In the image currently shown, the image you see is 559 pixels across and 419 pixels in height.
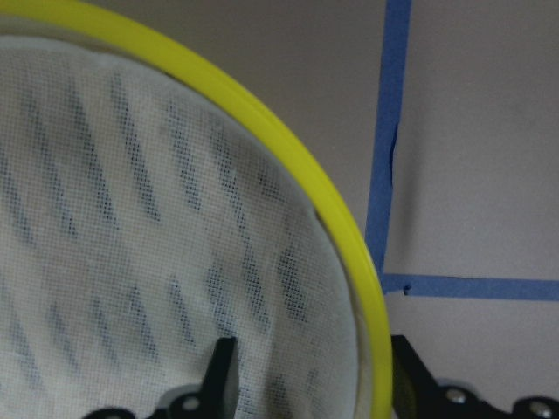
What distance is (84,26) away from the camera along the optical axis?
10.2 cm

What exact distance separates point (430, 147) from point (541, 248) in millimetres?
71

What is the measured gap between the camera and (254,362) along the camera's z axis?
15.2 cm

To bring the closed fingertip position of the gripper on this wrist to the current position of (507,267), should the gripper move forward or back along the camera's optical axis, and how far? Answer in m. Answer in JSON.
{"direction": "forward", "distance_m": 0.022}

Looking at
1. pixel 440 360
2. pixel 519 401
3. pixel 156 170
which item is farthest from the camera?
pixel 440 360

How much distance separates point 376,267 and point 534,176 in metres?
0.079

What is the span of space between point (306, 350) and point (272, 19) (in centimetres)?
12.5

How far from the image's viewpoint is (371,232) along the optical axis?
17.3 cm

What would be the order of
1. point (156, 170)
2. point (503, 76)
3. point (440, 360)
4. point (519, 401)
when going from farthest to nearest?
point (440, 360)
point (503, 76)
point (156, 170)
point (519, 401)

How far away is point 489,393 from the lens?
192 mm

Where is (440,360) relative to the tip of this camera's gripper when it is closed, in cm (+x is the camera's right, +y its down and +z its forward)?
(6.1, 1.1, 2.7)

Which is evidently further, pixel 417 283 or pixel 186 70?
pixel 417 283

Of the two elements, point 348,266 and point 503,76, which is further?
point 503,76

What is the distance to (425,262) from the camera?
17.7 centimetres

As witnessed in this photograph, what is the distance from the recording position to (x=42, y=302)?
0.142 m

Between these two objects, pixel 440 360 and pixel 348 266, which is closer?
pixel 348 266

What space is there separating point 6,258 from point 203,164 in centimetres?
7.5

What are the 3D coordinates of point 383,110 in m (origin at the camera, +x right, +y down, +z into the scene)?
(0.040, -0.039, 0.163)

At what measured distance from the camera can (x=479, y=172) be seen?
0.172 m

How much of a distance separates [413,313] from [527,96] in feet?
0.343

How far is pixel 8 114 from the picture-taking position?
0.129 m

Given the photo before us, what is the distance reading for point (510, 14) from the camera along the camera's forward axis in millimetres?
160

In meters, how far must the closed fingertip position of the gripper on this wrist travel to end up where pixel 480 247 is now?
0.089

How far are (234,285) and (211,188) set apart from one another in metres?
0.036

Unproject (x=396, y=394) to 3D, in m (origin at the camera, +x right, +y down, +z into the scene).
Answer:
(0.040, 0.066, 0.142)

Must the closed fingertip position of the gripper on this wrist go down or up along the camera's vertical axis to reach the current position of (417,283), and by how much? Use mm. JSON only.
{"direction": "up", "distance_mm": 26}

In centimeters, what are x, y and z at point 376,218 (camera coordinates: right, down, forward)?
(3.9, 0.5, 17.2)
